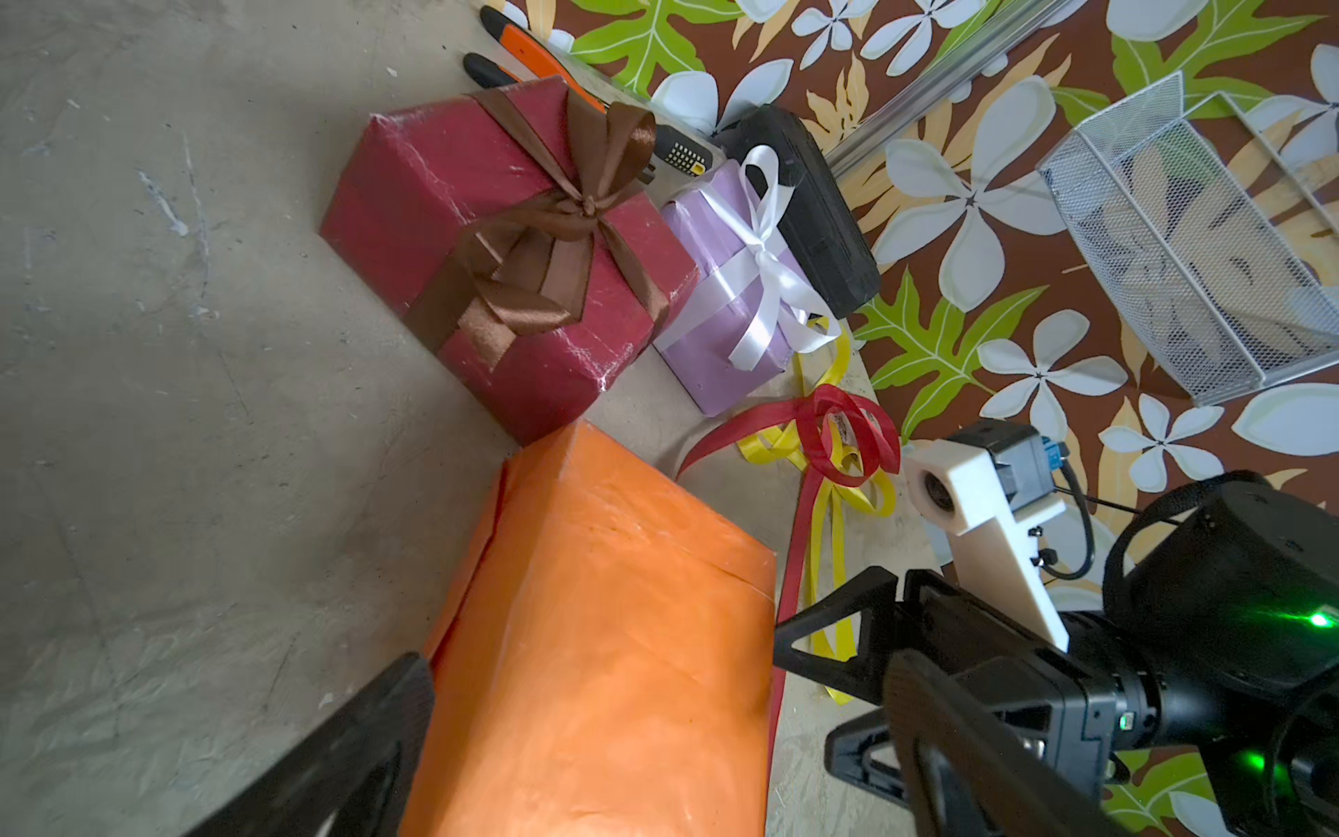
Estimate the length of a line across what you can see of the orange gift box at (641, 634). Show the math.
Real size ≈ 14.4 cm
Edges: (437, 627), (772, 639)
Size in the image = √((772 - 437)² + (639 - 627)²) = 335 px
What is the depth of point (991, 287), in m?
0.617
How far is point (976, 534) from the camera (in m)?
0.201
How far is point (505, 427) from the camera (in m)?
0.246
